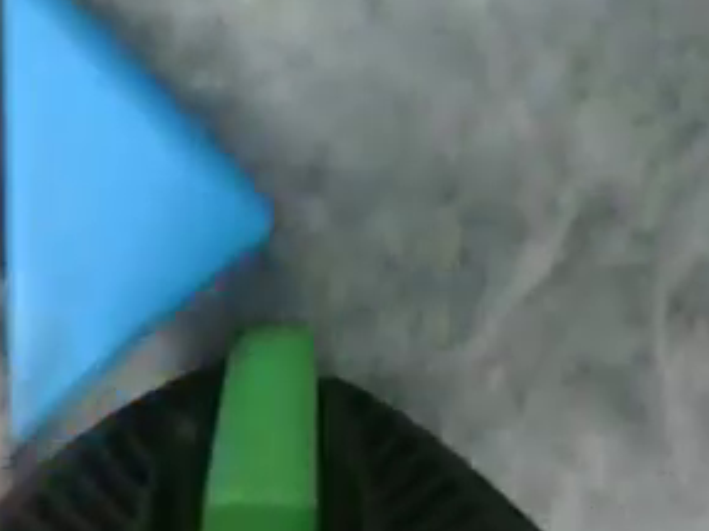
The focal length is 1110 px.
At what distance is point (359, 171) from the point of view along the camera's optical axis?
11.2 cm

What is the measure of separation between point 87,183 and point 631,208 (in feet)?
0.179

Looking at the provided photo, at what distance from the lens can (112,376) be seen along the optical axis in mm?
119

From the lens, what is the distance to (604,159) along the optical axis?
11.3 cm

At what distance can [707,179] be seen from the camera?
114mm

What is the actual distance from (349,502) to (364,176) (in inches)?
1.27

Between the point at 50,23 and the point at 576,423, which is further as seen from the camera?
the point at 576,423

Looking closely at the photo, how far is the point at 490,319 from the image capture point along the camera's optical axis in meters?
0.118

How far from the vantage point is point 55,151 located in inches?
4.03

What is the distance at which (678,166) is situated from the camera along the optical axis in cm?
11.3

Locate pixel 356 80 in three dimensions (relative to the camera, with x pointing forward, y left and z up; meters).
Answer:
(0.109, 0.000, 0.018)

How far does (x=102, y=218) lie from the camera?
10.5 centimetres

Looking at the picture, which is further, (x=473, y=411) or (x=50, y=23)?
(x=473, y=411)

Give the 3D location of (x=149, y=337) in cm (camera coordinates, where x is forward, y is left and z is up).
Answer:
(11.8, 2.2, -0.8)

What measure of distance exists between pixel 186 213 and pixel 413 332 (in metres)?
0.029

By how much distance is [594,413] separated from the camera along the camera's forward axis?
4.82 inches

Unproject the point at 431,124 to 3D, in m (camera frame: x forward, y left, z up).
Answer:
(0.111, -0.008, 0.014)

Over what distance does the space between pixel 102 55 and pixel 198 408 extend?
36mm

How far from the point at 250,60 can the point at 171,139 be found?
0.041ft

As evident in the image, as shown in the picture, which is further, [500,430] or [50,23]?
[500,430]

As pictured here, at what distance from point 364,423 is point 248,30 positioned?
4.1cm
